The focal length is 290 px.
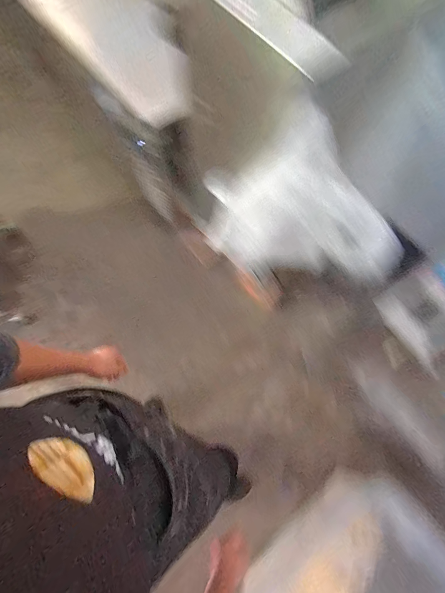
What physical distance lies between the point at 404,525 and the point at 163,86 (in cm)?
218.3

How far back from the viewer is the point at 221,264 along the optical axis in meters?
1.72

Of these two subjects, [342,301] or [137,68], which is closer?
[137,68]

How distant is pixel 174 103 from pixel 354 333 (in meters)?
1.34

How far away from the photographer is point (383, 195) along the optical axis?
0.93 metres

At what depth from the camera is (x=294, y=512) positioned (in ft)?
4.34

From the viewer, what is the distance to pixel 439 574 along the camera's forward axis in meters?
1.10

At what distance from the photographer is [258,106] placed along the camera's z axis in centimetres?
123.8

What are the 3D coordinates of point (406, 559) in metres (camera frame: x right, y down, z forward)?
(0.774, 1.108, 1.226)

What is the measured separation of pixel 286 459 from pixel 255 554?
42.3 cm

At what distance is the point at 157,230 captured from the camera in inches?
68.63

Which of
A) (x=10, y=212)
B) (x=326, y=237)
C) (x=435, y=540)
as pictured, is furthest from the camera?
(x=10, y=212)

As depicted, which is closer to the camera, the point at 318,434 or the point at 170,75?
the point at 170,75

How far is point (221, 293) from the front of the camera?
1.73 metres

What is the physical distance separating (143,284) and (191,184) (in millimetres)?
673

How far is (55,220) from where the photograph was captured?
1751mm

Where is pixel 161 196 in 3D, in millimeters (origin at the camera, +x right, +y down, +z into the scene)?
(-343, -566, 1640)

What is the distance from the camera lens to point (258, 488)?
4.923 ft

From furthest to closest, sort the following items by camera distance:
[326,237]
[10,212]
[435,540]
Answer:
[10,212], [435,540], [326,237]

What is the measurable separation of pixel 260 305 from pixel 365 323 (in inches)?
21.43

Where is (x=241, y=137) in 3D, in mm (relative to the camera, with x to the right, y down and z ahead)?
(85, -727, 1329)

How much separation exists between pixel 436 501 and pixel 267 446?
76.5 centimetres

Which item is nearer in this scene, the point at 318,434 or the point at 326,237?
the point at 326,237
